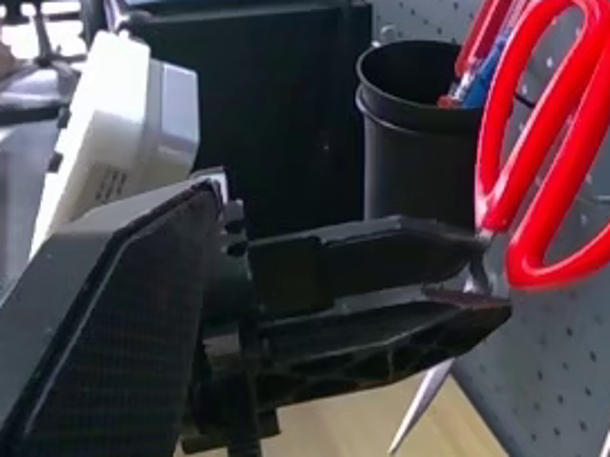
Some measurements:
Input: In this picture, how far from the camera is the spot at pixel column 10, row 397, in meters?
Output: 0.069
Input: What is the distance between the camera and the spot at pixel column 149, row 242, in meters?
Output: 0.088
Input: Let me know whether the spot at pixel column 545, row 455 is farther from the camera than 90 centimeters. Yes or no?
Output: no
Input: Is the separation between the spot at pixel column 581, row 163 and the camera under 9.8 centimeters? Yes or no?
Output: no
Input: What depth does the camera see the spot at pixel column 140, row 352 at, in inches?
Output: 3.4
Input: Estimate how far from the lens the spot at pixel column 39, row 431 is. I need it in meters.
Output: 0.069
